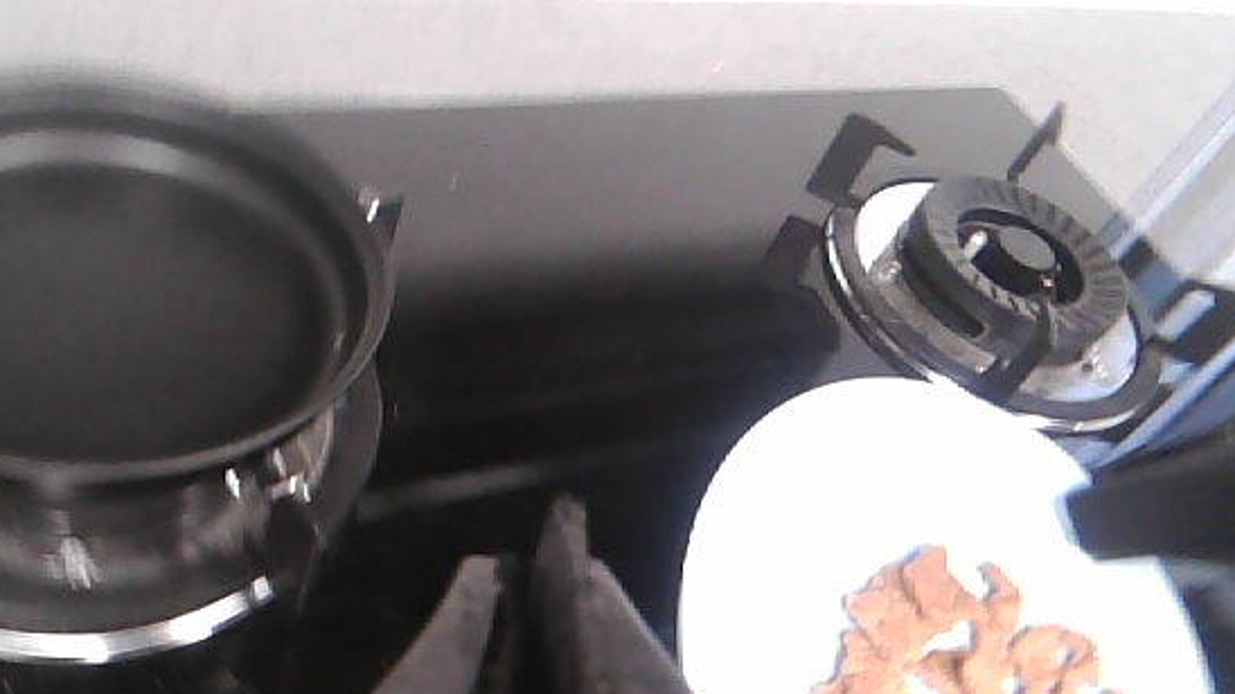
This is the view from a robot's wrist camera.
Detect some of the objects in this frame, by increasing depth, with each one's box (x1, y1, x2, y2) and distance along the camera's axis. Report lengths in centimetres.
brown food piece: [901, 545, 965, 633], 35.8 cm
brown food piece: [1010, 624, 1068, 687], 36.0 cm
brown food piece: [980, 563, 1021, 640], 36.9 cm
gas stove burner: [827, 178, 1158, 433], 53.1 cm

